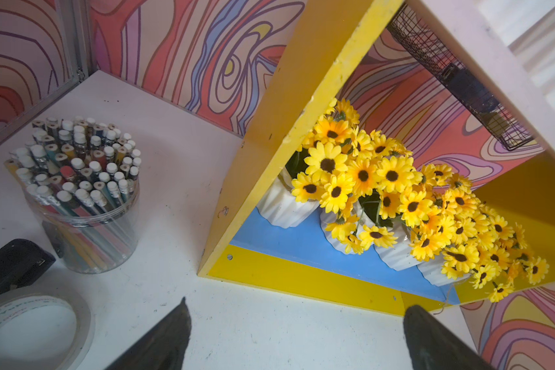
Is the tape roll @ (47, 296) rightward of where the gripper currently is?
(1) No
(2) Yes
1
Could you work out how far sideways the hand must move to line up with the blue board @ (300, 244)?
0.6 cm to the right.
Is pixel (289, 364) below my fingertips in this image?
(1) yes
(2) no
1
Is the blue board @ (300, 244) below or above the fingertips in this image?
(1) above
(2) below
1
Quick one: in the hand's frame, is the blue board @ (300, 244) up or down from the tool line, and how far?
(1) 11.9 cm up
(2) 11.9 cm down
2
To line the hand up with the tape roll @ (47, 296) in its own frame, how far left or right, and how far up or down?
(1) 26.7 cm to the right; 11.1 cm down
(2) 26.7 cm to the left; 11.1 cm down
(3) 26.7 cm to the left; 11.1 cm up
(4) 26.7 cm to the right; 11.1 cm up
2
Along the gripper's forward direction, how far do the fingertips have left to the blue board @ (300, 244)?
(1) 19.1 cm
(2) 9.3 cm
1
